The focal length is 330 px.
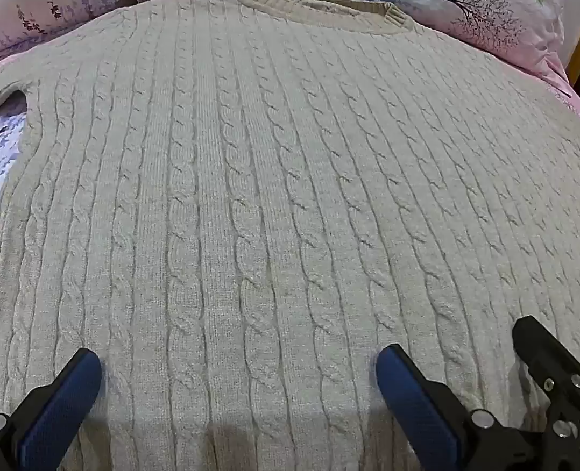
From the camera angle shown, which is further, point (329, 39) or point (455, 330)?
point (329, 39)

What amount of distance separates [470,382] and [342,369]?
57 millimetres

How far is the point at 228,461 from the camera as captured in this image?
0.287 feet

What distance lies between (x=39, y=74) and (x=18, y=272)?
180 mm

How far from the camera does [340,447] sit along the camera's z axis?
0.310ft

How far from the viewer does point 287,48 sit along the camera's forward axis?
0.796 feet

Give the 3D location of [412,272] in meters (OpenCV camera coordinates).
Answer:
(0.053, 0.015, 0.135)

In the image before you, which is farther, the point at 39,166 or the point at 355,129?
the point at 355,129

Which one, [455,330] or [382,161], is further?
[382,161]

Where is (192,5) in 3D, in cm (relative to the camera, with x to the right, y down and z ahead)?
(-8.7, -23.4, 26.5)

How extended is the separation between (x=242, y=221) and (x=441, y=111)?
179 mm

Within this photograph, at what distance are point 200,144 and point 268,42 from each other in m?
0.15

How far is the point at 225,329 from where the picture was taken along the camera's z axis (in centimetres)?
11.3

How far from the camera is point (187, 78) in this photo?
0.643ft

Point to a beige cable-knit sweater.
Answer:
(241, 208)

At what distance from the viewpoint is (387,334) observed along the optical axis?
11.9 centimetres

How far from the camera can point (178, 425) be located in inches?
3.59

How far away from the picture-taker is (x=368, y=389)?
4.20 inches
